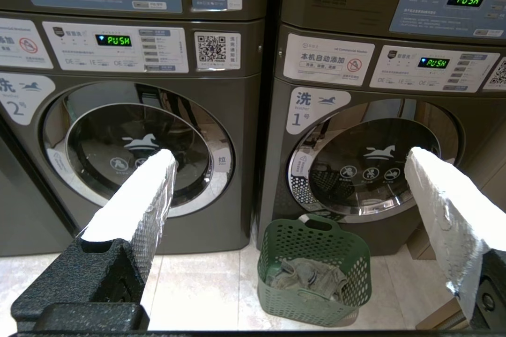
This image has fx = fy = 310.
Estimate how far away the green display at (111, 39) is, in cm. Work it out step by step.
Physical size ~ 7.1 cm
Endpoints: (96, 39), (130, 41)
Apparent size = sqrt((130 - 96)**2 + (41 - 39)**2) = 34 px
Depth = focal length * physical size / apparent size = 310 * 7.1 / 34 = 64.7 cm
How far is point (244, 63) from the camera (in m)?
0.730
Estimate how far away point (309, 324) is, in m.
1.150
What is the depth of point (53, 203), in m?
1.110
